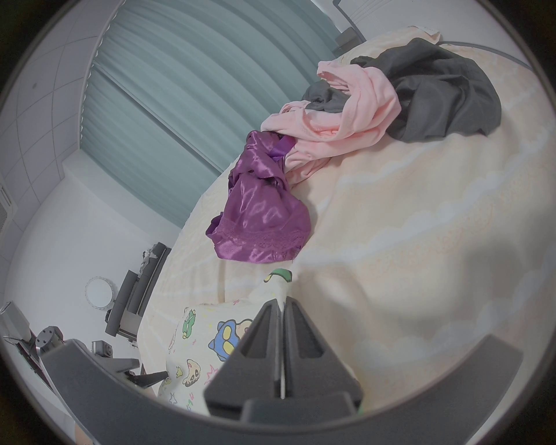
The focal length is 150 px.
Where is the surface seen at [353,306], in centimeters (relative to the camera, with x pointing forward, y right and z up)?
(8.9, 5.2, -5.8)

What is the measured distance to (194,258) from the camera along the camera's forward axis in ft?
1.380

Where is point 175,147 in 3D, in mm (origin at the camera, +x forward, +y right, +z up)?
(1355, -1123, 830)

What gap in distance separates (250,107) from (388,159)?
4.528 feet

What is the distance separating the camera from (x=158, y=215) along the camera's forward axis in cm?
218.9

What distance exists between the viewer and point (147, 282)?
172.6cm

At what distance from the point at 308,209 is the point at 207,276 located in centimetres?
24.0

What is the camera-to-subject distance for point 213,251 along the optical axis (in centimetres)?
32.7

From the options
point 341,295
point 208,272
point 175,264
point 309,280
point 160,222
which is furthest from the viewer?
point 160,222

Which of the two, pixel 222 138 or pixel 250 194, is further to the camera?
pixel 222 138

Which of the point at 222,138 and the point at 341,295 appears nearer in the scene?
the point at 341,295

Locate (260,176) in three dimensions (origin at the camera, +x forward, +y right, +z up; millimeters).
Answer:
(187, -22, 60)

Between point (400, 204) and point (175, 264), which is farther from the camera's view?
point (175, 264)

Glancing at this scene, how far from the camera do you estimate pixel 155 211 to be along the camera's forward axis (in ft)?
7.058

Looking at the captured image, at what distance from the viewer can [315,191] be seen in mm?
191

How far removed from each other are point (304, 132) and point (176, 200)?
2342 millimetres

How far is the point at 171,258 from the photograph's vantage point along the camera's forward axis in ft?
2.659

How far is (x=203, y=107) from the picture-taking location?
1.077 meters

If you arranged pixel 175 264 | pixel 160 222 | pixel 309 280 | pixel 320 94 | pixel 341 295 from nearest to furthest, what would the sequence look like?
pixel 341 295 → pixel 309 280 → pixel 320 94 → pixel 175 264 → pixel 160 222

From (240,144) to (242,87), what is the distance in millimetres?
531

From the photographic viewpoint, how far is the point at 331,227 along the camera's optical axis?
14.0cm

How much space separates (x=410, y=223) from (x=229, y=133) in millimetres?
1562

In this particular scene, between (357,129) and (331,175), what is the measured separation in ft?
0.221
